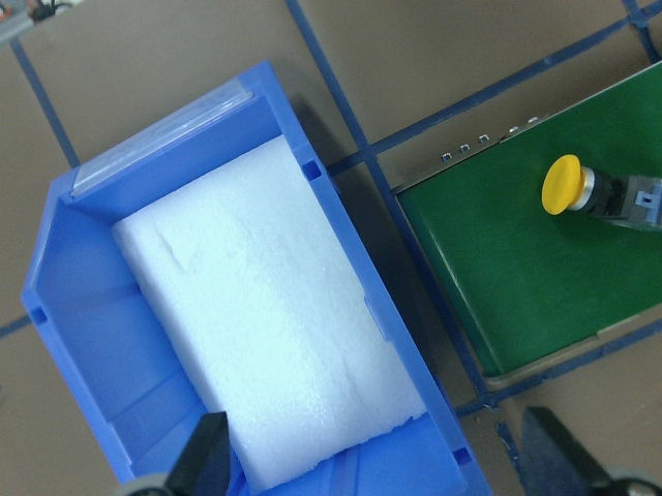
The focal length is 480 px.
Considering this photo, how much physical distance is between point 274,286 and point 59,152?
9.17 inches

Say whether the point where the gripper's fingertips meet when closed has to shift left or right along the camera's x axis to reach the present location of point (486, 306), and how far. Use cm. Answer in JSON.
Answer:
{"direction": "right", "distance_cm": 9.6}

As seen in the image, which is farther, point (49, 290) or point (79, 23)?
point (79, 23)

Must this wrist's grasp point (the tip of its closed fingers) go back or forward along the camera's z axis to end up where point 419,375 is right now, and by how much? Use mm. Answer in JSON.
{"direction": "forward", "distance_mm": 119}

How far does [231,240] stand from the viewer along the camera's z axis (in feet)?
1.286

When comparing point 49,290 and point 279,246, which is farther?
point 279,246

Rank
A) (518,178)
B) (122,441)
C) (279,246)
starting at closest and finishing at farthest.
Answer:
1. (122,441)
2. (518,178)
3. (279,246)

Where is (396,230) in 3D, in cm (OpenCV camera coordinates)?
(5.4, -1.6, 41.2)

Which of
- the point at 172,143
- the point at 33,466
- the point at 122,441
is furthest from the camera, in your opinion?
the point at 33,466

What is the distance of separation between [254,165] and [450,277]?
0.584 feet

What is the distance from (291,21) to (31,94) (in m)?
0.241

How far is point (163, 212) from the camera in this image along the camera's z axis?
39.6 centimetres

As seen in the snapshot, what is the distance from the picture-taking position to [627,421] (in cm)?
40.8

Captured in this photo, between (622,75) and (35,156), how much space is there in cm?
51.0

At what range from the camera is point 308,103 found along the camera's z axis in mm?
412

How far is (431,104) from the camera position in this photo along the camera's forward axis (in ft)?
1.329

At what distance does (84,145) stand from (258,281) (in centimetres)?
20.3

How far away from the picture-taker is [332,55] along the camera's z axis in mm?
409

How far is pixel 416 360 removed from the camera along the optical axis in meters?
0.279

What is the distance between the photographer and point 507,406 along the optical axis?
0.414m

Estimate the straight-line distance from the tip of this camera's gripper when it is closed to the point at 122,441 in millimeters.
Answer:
207

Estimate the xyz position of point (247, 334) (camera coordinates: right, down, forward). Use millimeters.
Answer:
(-70, 69, 393)

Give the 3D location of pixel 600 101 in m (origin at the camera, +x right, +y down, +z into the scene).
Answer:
(0.183, -0.102, 0.328)

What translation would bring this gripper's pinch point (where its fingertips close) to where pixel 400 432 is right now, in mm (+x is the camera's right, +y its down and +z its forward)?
(40, 85, 212)

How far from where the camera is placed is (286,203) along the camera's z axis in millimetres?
389

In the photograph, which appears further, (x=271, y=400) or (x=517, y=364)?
(x=271, y=400)

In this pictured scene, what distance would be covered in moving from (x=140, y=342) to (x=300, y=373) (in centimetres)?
12.7
